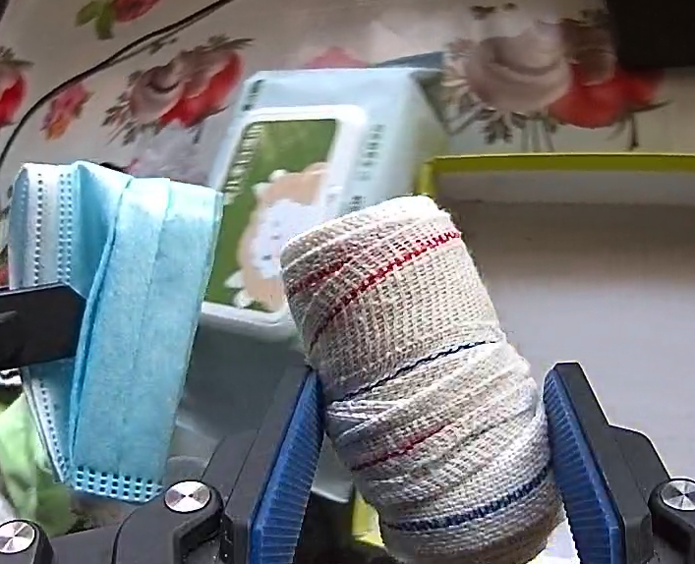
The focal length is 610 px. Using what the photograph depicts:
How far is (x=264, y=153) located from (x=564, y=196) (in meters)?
0.124

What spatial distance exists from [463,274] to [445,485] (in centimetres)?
4.2

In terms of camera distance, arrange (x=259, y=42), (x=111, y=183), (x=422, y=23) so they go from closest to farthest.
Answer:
(x=111, y=183), (x=422, y=23), (x=259, y=42)

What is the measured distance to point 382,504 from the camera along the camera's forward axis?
0.110 metres

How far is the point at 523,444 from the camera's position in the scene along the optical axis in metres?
0.109

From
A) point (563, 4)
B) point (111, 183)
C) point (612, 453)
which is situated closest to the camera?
point (612, 453)

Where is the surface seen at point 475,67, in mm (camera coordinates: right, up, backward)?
(64, 110, -290)

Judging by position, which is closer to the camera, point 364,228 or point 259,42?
point 364,228

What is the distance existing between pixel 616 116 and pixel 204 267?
0.652 ft

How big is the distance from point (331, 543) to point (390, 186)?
0.492 ft

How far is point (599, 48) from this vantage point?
0.868 feet

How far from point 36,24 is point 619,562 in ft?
1.895

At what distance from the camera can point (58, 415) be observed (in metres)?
0.138

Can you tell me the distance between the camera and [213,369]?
23.9 centimetres

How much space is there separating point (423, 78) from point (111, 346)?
0.168 metres

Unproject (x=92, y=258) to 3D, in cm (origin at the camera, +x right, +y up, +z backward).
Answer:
(-6.7, 0.5, -15.0)

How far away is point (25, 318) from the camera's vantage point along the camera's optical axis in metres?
0.136

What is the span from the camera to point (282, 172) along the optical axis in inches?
9.03

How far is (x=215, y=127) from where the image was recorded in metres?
0.352

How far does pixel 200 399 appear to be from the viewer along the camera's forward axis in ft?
0.824

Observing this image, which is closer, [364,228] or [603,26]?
[364,228]

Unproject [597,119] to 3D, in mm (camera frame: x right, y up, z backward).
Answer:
(114, 74, -253)

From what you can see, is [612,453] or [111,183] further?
[111,183]
